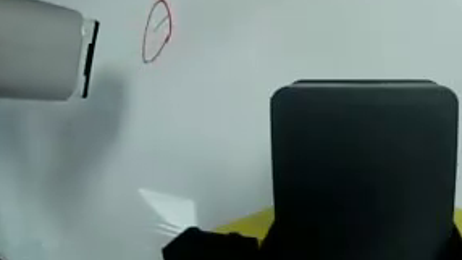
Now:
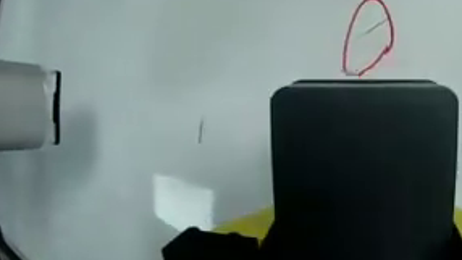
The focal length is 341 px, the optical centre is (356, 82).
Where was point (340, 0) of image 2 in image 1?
[142, 6]
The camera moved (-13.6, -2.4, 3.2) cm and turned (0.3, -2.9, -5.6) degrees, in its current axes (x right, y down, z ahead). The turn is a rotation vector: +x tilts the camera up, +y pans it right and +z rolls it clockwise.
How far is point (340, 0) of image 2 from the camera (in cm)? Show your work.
Match in image 1: (142, 6)
Lens distortion: too large to triangulate
Estimated depth ≈ 19.4 cm
